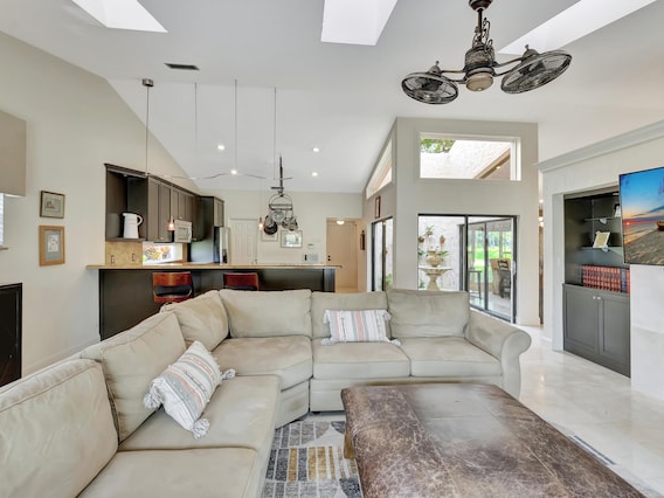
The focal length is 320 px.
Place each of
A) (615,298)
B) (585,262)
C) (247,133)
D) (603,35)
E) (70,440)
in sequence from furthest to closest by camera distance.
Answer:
(247,133) → (585,262) → (615,298) → (603,35) → (70,440)

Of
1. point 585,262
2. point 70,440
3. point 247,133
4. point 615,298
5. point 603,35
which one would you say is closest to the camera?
point 70,440

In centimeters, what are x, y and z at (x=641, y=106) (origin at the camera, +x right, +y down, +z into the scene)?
(400, -184, 407)

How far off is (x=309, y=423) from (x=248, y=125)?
493cm

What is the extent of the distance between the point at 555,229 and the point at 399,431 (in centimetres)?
385

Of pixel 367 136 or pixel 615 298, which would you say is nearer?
pixel 615 298

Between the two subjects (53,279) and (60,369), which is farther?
(53,279)

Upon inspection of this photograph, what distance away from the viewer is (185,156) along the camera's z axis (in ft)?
22.1

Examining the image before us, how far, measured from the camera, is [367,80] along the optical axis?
12.4 feet

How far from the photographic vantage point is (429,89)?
2207 mm

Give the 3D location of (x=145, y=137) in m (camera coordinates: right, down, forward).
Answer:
(-3.21, -1.93, 5.69)

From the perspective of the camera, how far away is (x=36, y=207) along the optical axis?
367cm

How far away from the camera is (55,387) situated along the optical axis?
47.2 inches

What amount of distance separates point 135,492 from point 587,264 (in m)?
4.97

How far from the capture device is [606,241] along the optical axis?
378 cm

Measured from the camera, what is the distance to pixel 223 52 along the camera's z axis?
3282 millimetres

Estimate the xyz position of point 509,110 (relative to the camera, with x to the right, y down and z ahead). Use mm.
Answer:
(2665, -2081, 4787)

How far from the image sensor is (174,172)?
271 inches

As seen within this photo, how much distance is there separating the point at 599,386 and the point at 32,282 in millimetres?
5932

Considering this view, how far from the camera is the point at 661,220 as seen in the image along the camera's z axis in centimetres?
269

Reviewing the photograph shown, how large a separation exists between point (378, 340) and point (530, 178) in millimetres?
4219

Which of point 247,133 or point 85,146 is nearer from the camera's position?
point 85,146

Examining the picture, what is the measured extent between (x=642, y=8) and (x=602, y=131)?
2990 millimetres
